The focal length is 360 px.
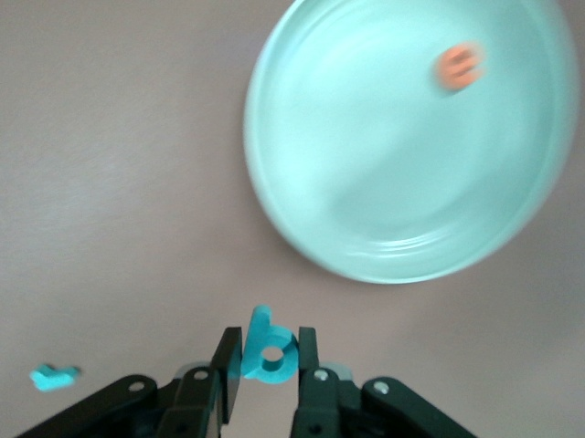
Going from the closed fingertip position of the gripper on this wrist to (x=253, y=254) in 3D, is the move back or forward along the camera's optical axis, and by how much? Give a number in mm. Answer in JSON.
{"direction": "forward", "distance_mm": 83}

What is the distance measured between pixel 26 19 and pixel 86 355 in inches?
8.63

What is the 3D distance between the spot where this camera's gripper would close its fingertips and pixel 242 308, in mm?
98

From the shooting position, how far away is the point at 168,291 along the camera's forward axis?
0.248 m

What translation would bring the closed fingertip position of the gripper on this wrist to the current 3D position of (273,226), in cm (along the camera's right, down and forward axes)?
(-0.4, -5.5, 8.0)

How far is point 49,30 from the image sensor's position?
0.658 ft

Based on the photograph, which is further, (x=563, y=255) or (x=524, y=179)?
(x=563, y=255)

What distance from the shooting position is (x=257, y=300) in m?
0.257

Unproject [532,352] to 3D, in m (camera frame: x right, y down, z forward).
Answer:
(0.200, 0.111, 0.294)

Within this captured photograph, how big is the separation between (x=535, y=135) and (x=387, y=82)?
0.344 feet

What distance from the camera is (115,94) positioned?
0.697 feet

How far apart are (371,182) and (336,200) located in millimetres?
26

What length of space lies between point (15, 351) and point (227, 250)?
16.8 centimetres

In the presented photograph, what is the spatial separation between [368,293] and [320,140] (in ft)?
0.389

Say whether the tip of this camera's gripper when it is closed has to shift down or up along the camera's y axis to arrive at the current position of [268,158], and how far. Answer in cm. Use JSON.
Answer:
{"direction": "up", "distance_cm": 9.8}

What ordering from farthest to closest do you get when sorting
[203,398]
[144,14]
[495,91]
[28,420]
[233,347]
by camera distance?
[28,420] → [495,91] → [144,14] → [233,347] → [203,398]

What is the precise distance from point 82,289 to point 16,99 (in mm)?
126

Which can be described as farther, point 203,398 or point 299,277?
point 299,277

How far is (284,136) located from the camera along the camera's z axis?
220 millimetres

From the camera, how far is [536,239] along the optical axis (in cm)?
26.6

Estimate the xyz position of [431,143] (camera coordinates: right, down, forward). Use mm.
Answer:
(92, -51, 235)

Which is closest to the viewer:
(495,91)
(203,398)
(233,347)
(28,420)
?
(203,398)

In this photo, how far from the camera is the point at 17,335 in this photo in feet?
0.807

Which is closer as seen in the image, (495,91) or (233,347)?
(233,347)

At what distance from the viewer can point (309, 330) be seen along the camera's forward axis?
152mm

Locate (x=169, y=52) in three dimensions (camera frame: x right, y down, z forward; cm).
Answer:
(-7.5, -10.0, 20.9)

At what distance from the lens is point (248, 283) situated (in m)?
0.253
